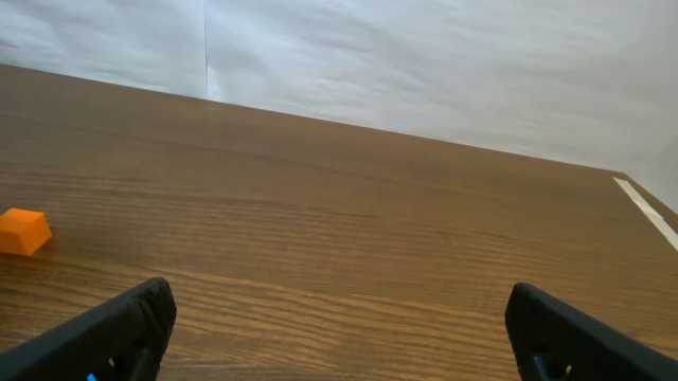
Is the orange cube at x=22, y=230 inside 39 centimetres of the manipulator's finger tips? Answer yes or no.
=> Yes.
